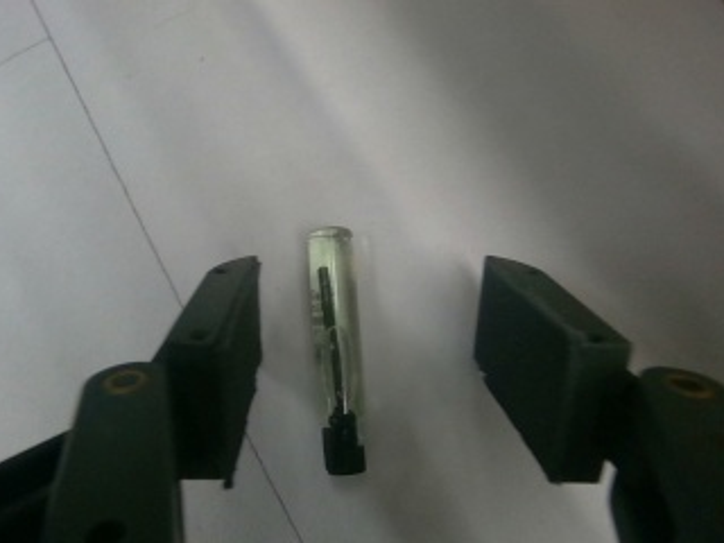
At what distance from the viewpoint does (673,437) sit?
0.189 feet

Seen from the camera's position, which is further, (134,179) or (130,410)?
(134,179)

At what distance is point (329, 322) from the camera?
107 millimetres

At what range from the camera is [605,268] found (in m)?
0.12

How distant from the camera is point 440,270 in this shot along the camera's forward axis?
116 millimetres

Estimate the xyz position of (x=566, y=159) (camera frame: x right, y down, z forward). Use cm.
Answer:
(4.9, -2.7, 12.1)

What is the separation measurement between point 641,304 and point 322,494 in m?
0.08

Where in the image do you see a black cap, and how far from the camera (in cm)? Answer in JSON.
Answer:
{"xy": [345, 449], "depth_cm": 10.2}

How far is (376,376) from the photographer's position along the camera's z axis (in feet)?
0.36

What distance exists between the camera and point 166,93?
0.12 metres

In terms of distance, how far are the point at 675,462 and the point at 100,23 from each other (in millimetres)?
152

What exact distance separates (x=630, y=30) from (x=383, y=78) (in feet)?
0.21

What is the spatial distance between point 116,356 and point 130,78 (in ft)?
0.23

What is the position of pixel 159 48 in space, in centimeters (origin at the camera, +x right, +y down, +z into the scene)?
(-5.3, -5.9, 12.5)

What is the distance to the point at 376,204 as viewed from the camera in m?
0.12

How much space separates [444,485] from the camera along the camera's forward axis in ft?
0.35

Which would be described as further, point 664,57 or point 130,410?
point 664,57
